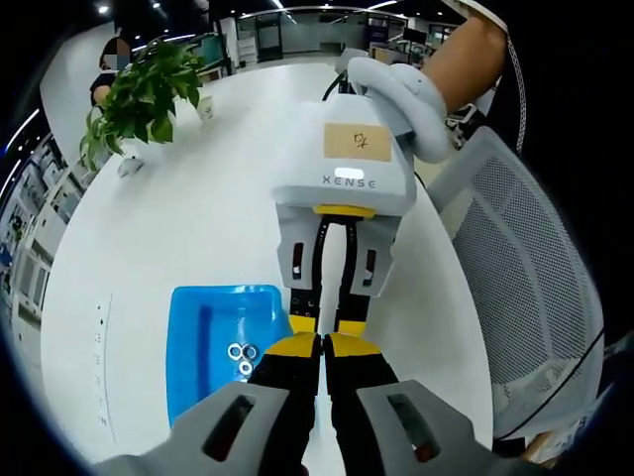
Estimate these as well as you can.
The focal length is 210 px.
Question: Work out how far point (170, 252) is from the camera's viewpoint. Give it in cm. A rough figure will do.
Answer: 27

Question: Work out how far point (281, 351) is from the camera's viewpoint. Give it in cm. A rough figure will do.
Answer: 8

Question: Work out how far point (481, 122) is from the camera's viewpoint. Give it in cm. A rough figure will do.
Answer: 142

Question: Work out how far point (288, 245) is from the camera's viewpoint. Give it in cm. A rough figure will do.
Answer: 15

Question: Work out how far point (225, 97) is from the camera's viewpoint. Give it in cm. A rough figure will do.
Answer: 70

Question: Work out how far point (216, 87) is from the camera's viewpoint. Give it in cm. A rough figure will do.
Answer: 89

